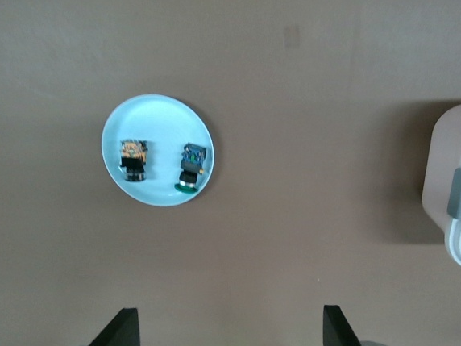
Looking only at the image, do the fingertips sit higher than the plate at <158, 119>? No.
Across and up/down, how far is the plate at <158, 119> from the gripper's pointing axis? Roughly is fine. Left by 6 inches and up by 6 inches.
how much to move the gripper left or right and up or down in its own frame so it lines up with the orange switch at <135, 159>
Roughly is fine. Left by 7 inches and up by 4 inches.
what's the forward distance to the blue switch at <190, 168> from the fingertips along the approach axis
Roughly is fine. 14 inches.
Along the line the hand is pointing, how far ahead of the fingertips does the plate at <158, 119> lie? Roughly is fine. 14 inches.
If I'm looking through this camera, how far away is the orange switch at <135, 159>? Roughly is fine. 20 inches.
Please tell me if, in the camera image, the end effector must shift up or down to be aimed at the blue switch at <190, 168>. Up.
